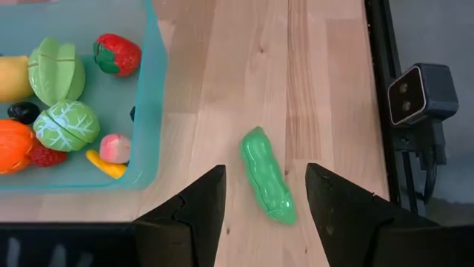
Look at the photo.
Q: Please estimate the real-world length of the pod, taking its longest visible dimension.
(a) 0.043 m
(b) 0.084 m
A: (b)
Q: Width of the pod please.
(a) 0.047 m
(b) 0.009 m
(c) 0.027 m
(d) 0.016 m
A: (c)
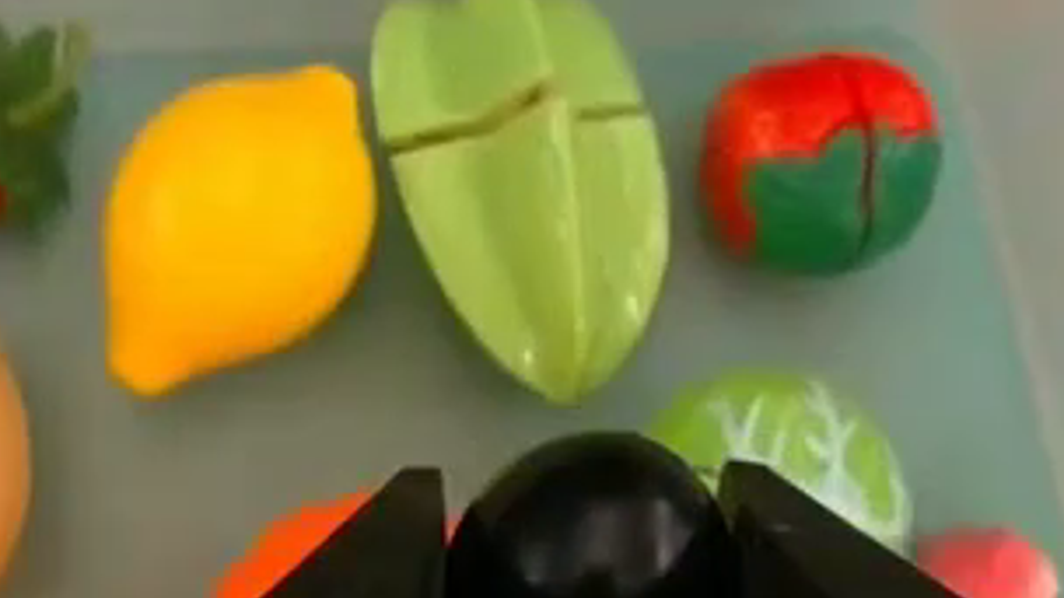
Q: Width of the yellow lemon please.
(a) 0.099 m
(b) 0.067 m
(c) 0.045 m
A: (c)
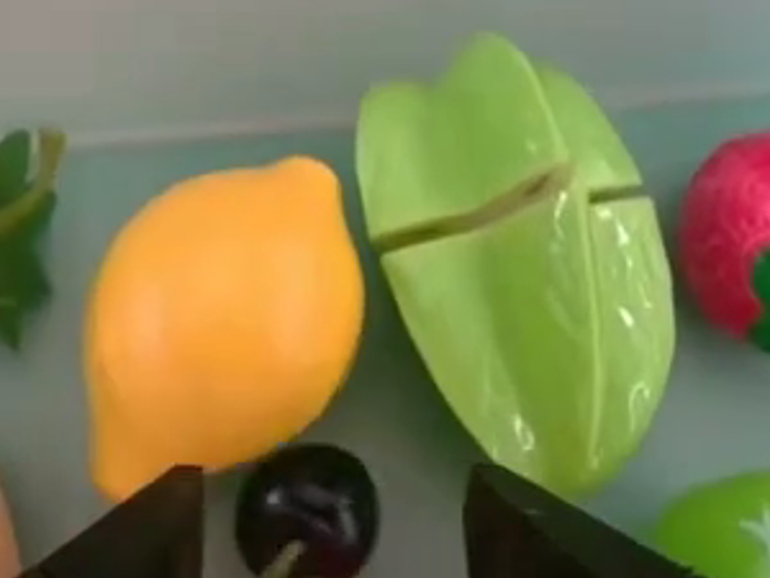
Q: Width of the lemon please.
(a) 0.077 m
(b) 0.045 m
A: (b)
